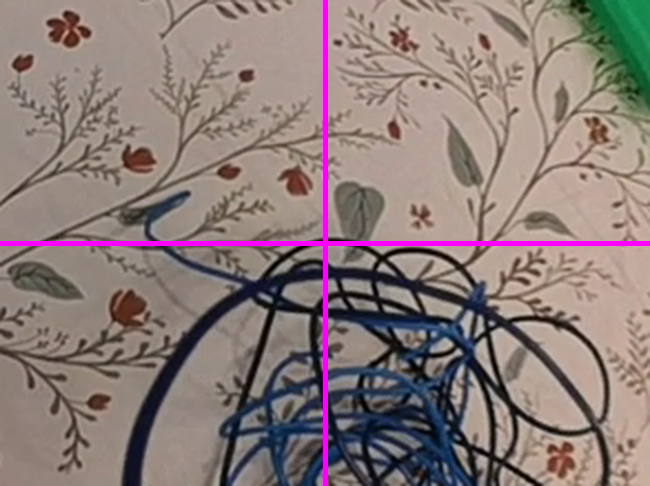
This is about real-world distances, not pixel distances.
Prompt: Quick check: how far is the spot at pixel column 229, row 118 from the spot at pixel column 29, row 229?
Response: 84 mm.

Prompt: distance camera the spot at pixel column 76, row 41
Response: 256 mm.

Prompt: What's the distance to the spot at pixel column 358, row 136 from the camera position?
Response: 285 mm.

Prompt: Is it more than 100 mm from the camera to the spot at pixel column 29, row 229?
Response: Yes.

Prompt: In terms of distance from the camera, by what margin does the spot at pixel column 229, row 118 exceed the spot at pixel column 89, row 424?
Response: 65 mm.

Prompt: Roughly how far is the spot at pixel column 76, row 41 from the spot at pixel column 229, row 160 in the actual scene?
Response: 72 mm.

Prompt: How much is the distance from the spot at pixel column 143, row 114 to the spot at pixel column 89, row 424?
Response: 109 mm.

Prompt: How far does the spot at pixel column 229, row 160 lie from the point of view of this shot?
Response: 258 mm.

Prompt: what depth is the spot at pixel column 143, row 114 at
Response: 253 mm.

